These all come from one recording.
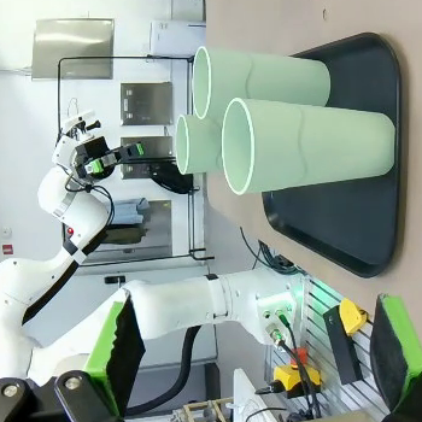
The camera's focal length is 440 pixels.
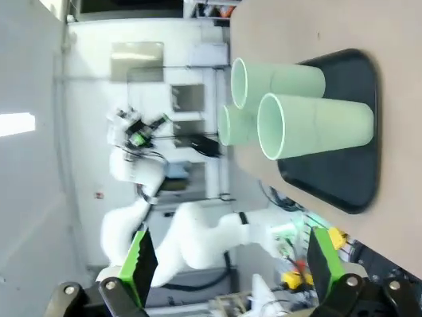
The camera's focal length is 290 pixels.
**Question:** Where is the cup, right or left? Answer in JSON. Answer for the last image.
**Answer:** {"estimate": "right"}

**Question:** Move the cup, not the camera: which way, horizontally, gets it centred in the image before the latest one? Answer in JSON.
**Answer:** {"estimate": "left"}

